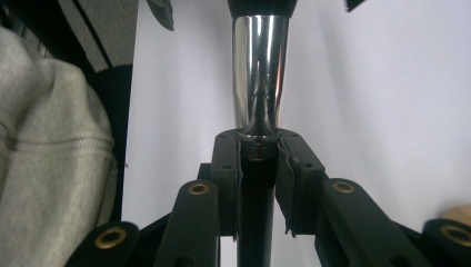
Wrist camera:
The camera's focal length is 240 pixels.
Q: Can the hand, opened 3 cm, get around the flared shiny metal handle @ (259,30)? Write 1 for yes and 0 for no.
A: 1
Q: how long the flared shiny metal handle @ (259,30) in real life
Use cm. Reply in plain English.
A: It measures roughly 4 cm.
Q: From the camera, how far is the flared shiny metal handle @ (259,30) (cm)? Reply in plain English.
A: Around 8 cm.
